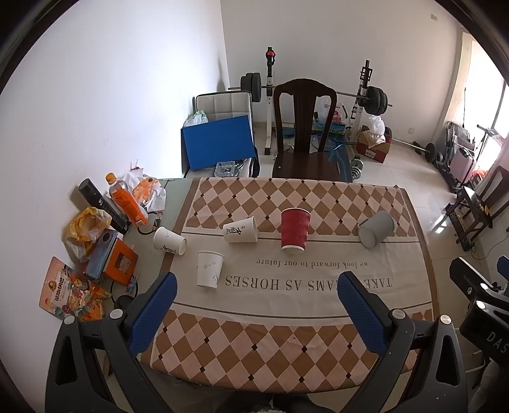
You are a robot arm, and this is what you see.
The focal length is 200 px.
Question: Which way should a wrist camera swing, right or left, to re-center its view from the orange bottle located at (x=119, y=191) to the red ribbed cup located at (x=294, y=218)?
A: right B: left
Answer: A

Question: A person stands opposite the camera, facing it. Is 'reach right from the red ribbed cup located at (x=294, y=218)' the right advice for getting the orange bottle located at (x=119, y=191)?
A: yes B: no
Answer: A

